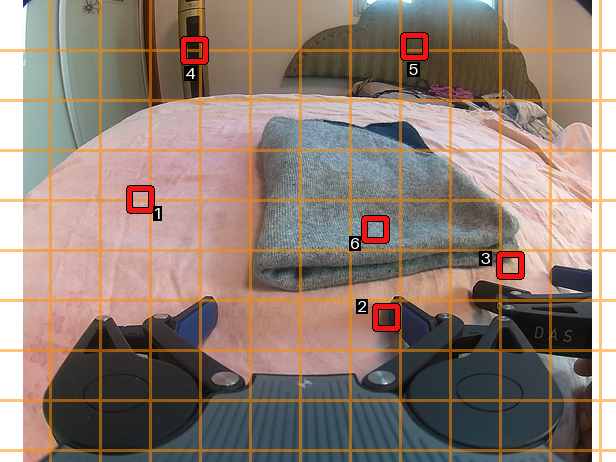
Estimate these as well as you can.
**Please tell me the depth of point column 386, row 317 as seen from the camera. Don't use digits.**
fourteen centimetres

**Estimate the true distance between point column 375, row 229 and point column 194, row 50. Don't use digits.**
one hundred twenty-four centimetres

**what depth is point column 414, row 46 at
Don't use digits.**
one hundred twelve centimetres

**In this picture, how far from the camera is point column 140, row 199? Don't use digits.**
twenty-three centimetres

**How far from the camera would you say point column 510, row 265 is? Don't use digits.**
seventeen centimetres

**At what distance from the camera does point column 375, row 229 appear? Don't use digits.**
seventeen centimetres

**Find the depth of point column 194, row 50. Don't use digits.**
ninety-one centimetres

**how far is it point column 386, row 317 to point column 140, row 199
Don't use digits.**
twenty-four centimetres

